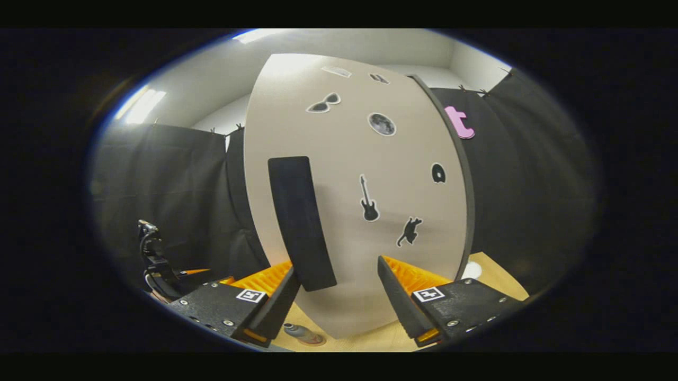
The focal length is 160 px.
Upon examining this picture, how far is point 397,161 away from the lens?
0.173 metres

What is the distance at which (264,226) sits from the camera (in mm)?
137

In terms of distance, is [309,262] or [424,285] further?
[309,262]

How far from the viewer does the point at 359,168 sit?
163mm

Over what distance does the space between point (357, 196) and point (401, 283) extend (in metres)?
0.104

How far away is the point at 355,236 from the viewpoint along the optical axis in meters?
0.164

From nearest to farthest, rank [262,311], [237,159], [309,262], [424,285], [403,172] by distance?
1. [262,311]
2. [424,285]
3. [309,262]
4. [403,172]
5. [237,159]

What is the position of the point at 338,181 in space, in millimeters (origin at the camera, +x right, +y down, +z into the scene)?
(-1, -24, 158)

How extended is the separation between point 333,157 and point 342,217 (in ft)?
0.223

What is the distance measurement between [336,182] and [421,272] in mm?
123

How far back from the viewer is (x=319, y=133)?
150mm

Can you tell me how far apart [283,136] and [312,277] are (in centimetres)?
15.4

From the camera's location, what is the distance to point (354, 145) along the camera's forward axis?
160 millimetres

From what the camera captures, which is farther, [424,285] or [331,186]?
[331,186]

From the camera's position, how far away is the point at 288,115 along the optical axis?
0.455ft

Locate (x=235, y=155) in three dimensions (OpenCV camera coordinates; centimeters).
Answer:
(-47.1, -24.5, 58.0)

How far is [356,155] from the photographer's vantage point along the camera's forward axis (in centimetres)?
16.1

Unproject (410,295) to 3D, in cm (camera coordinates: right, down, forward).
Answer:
(4.3, 6.4, 7.4)

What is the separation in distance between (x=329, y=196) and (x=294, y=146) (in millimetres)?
66

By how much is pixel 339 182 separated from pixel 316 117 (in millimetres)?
87

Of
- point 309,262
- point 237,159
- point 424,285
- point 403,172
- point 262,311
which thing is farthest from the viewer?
point 237,159

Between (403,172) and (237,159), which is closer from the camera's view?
(403,172)

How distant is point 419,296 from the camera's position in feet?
0.217
